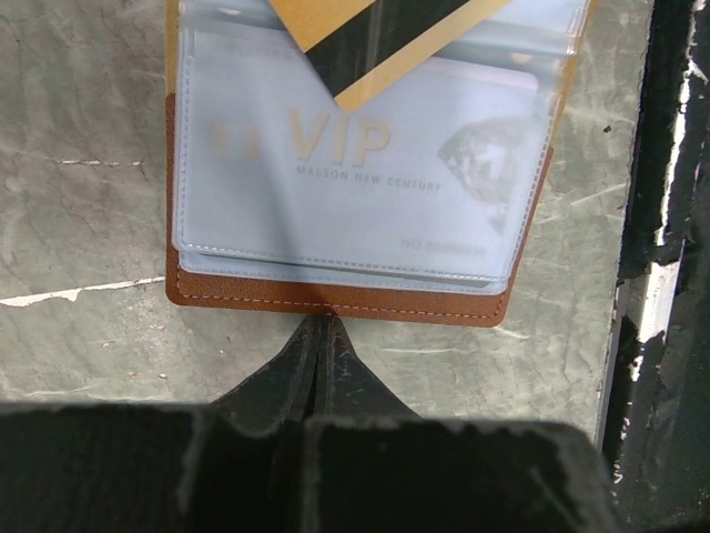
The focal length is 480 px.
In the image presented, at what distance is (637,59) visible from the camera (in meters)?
0.131

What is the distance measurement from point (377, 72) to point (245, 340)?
0.088m

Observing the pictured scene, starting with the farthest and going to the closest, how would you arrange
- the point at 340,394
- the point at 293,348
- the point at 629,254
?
the point at 629,254
the point at 293,348
the point at 340,394

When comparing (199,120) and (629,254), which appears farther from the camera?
(629,254)

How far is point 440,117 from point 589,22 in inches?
1.89

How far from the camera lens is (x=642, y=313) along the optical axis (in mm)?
165

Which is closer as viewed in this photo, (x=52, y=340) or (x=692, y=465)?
(x=52, y=340)

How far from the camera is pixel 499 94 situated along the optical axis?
0.395 ft

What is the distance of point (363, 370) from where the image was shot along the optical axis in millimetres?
98

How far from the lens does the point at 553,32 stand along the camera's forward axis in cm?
11.7

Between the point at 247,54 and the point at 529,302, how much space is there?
11.3 cm

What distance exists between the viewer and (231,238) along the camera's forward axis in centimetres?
12.6

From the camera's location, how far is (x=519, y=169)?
12.8 cm

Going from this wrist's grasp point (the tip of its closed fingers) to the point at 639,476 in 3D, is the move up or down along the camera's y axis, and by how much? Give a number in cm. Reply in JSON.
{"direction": "down", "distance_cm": 6.8}

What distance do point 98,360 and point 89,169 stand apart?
0.061 m

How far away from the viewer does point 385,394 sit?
8.6 centimetres

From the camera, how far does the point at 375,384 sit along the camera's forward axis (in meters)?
0.091

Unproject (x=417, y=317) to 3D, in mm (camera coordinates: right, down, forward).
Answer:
(19, 15, 147)

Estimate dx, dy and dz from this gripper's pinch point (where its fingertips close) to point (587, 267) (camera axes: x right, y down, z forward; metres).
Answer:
(0.084, -0.018, 0.006)

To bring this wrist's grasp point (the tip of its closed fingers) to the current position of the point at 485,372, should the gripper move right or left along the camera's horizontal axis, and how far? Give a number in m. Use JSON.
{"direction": "right", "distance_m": 0.055}

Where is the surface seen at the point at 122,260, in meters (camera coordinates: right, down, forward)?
(-0.067, -0.002, 0.136)

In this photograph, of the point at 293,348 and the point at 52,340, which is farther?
the point at 52,340

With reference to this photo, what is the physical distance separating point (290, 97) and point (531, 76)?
0.060 meters

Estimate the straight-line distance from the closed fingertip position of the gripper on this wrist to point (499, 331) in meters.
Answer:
0.059

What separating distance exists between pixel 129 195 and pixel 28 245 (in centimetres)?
3.3

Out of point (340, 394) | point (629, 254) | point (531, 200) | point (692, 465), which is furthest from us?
point (692, 465)

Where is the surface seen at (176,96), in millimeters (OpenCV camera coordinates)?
(-43, -41, 114)
